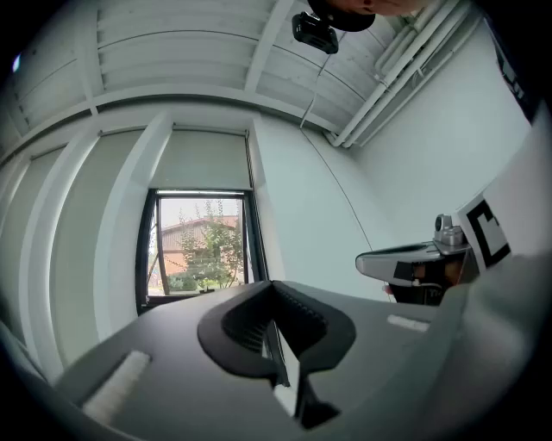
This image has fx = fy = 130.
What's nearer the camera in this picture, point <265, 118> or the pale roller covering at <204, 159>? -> pale roller covering at <204, 159>
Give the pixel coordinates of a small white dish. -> no small white dish in view
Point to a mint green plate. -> not in frame
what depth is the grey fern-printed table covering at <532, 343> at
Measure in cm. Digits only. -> grey fern-printed table covering not visible
